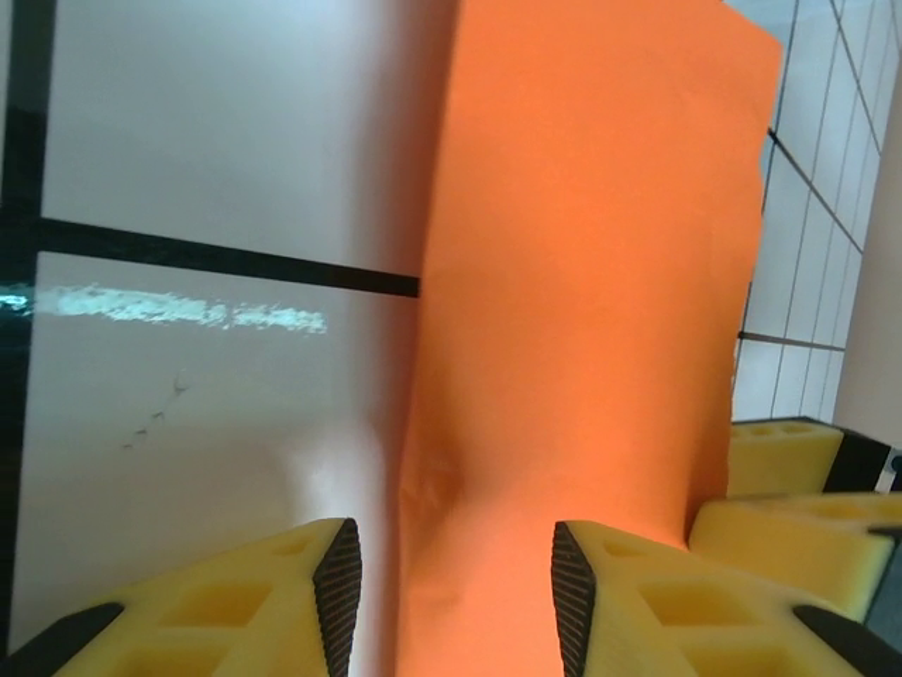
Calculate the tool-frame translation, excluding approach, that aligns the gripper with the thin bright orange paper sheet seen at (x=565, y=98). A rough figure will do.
The gripper should go 1 inch to the right and 3 inches up.

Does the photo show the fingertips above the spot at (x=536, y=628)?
Yes.

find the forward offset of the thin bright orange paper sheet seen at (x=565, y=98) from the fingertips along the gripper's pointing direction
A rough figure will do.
About 2 inches along the axis.

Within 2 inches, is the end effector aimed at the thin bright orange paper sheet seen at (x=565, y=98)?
no

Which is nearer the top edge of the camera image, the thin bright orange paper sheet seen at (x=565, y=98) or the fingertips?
The thin bright orange paper sheet seen at (x=565, y=98) is nearer the top of the camera image than the fingertips.

